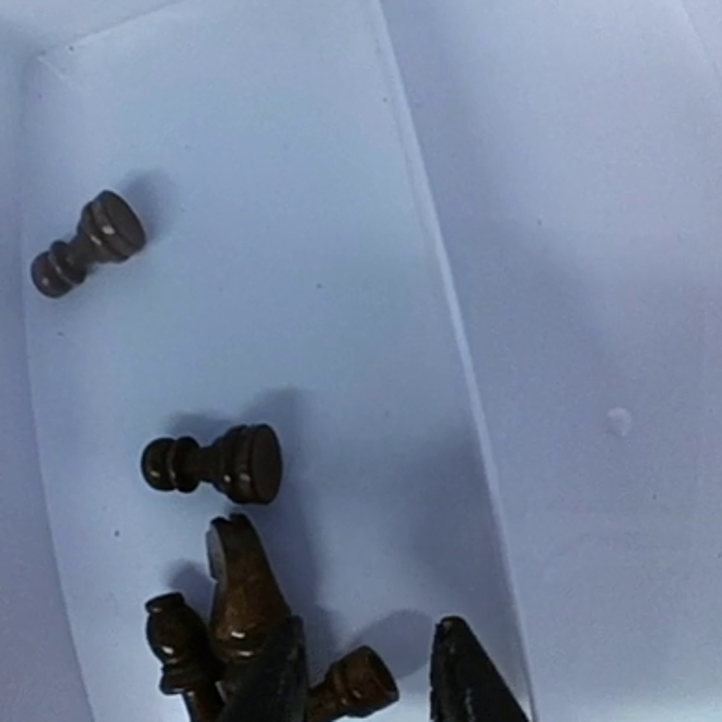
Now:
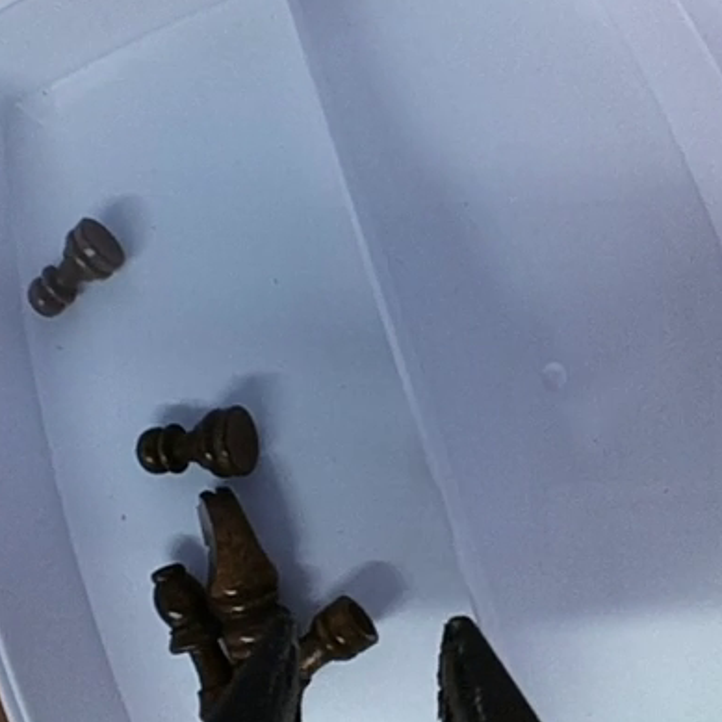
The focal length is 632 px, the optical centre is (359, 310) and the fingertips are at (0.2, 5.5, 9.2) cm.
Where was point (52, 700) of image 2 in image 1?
out of view
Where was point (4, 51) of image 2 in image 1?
out of view
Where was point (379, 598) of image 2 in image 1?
[406, 655]
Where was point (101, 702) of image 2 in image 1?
out of view
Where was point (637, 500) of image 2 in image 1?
[689, 566]
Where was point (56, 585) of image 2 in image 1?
[34, 602]
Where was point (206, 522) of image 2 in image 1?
[217, 552]
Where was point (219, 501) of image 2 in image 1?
[234, 530]
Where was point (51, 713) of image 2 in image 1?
out of view
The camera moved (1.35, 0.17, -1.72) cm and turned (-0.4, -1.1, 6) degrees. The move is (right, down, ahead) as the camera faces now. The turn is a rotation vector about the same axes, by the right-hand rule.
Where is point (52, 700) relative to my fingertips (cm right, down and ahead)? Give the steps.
Same point in image 1: out of view, so can't triangulate
Estimated depth: about 11.5 cm
Right of the camera: about -7.1 cm
Down from the camera: about 9.1 cm
From the fingertips = (right, down, depth) - fingertips = (-7.1, 9.1, 11.5) - (0.2, 5.5, 9.2) = (-7.3, 3.6, 2.3) cm
Would closing now pinch that exact spot? no
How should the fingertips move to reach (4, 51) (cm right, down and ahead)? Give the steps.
Same point in image 1: out of view, so can't triangulate
Estimated depth: about 15.2 cm
Right of the camera: about -10.3 cm
Down from the camera: about -7.5 cm
From the fingertips = (right, down, depth) - fingertips = (-10.3, -7.5, 15.2) - (0.2, 5.5, 9.2) = (-10.5, -13.0, 6.0) cm
Would closing now pinch that exact spot? no
